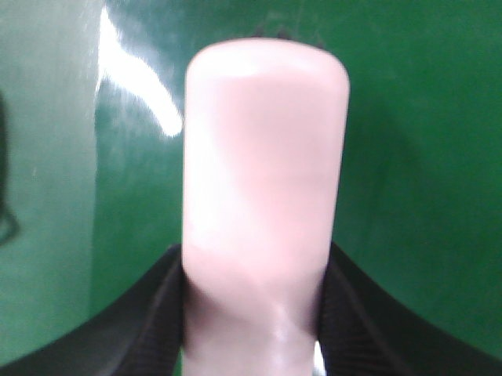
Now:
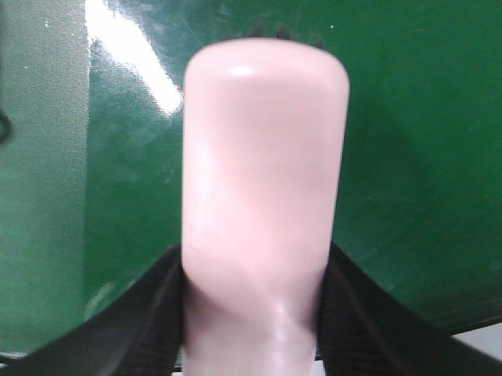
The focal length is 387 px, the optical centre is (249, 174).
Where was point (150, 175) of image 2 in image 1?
hidden
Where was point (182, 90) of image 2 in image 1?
hidden
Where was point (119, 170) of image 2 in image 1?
[124, 267]
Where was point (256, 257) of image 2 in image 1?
moved
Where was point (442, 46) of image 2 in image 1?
[443, 153]
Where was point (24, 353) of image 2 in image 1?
out of view
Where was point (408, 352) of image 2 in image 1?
on the gripper
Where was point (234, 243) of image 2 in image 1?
moved
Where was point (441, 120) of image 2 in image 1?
[444, 222]
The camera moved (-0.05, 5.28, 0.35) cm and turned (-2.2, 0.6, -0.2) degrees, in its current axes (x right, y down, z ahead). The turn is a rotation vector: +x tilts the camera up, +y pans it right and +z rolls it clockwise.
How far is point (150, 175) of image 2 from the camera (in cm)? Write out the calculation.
In image 1: hidden, so can't triangulate
Estimated depth ≈ 25.1 cm
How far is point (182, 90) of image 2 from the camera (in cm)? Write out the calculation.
In image 1: hidden, so can't triangulate
Estimated depth ≈ 23.8 cm
